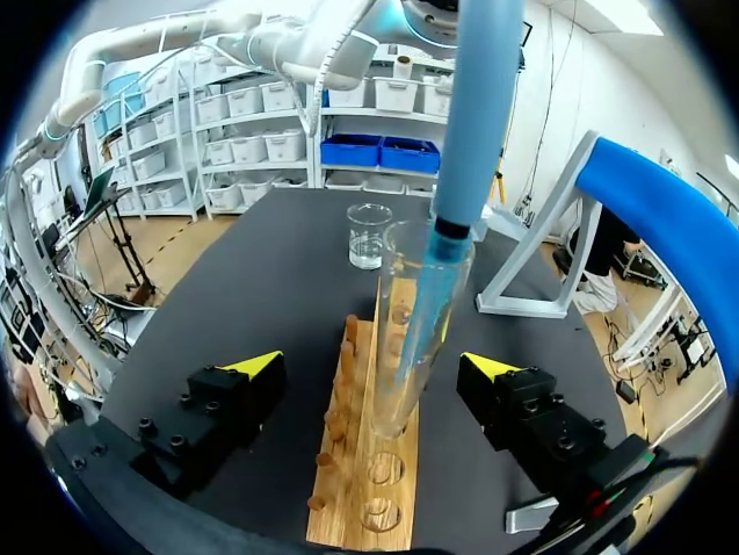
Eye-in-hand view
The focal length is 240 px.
(1) Quick one: depth of the wooden rack at pixel [371, 463]? A rough figure will do.
Solution: roughly 15cm
(2) Check if the spot at [186, 369] is closer to camera than the spot at [221, 338].
Solution: yes
(3) Which is nearer to us in this shot, the spot at [175, 200] or the spot at [246, 276]?
Solution: the spot at [246, 276]
(4) Measured from the camera, is the spot at [391, 442] farther than the spot at [453, 374]?
Solution: no
(5) From the camera, how far is the spot at [417, 92]? A rough figure will do.
Solution: roughly 131cm
(6) What's the length of the vector from the wooden rack at pixel [371, 463] to the spot at [417, 92]? A rough figure will do.
Solution: roughly 186cm
